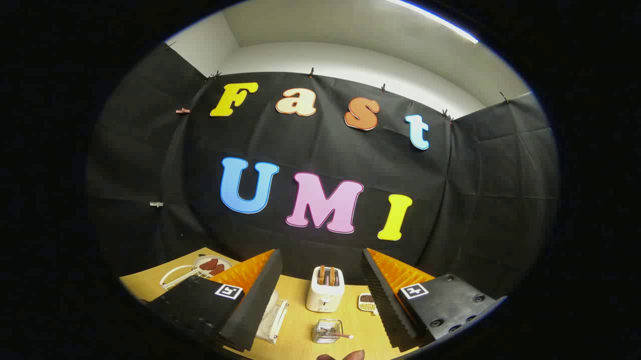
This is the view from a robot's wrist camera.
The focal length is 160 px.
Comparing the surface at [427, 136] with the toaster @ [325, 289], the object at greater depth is the surface at [427, 136].
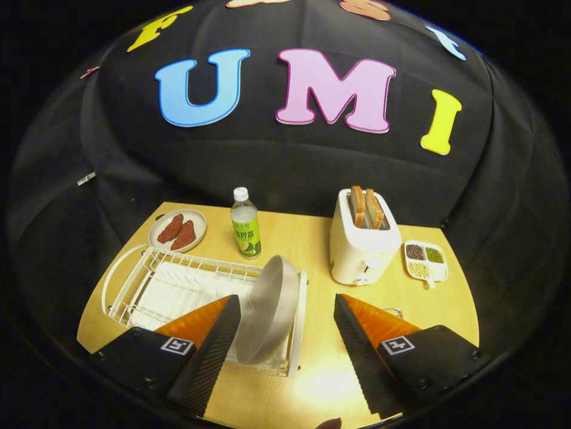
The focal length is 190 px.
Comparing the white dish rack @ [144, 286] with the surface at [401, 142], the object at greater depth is the surface at [401, 142].
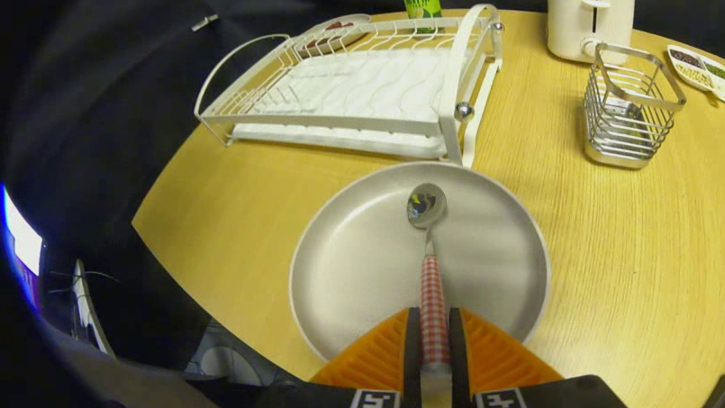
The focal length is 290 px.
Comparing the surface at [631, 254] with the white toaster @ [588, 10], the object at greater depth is the white toaster @ [588, 10].
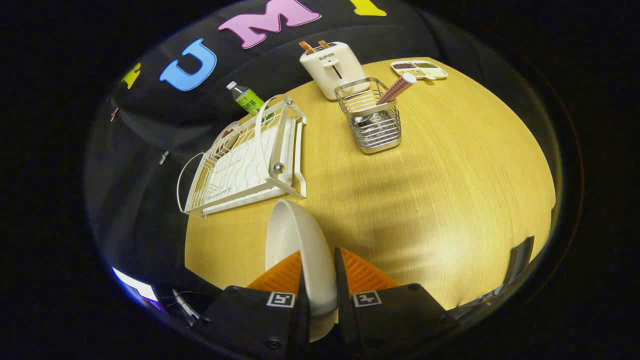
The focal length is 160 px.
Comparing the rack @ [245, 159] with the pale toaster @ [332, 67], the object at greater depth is the rack.
